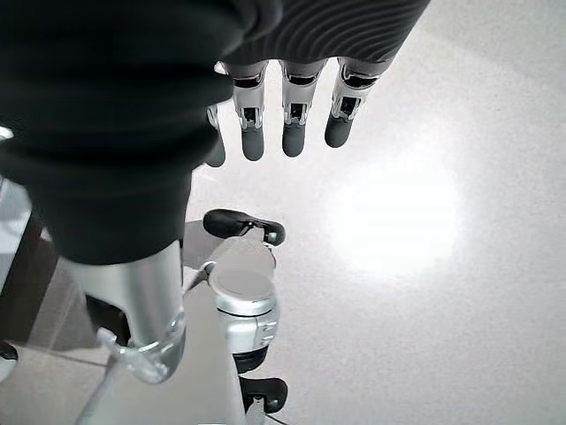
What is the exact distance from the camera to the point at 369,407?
25.70 inches

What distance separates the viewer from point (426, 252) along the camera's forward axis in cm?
62.5

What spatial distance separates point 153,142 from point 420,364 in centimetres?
77.0

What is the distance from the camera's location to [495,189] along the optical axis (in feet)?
1.988

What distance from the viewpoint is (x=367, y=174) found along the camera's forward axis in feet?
2.080

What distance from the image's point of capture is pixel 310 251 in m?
0.658

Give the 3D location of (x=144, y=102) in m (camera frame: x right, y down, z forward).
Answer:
(-0.023, -0.019, 0.046)

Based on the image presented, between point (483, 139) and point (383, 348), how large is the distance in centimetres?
52.6

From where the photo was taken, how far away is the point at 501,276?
610mm

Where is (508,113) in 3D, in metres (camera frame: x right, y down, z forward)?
(0.500, -0.223, 0.600)

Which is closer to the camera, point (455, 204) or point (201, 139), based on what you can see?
point (201, 139)

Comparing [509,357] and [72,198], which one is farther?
[509,357]

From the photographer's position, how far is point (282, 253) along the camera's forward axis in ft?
2.185

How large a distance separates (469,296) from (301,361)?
1.369ft

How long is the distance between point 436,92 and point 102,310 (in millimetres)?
734

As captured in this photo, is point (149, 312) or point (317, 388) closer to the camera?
point (149, 312)

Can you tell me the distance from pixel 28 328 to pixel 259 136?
0.924m

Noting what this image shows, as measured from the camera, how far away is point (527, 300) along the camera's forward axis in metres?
0.605

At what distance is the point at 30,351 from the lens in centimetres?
72.1

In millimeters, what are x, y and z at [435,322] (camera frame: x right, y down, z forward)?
(355, 247, 630)

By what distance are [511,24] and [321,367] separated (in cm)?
88.5
